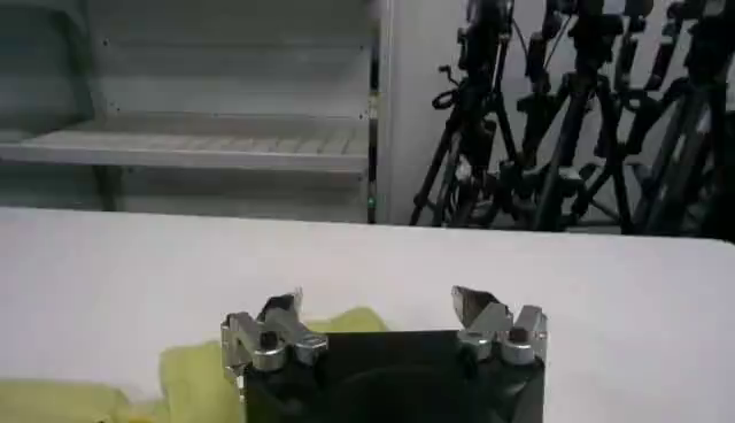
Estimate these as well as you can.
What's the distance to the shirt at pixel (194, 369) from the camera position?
9.5 in
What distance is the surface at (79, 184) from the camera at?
46.3 in
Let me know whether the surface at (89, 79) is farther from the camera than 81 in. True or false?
false
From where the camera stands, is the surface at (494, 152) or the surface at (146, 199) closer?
the surface at (494, 152)
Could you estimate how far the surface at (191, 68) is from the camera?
45.3 in
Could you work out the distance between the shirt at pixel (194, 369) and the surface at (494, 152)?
41.3 in
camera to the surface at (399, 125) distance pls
50.1 in
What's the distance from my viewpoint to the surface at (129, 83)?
46.3 in
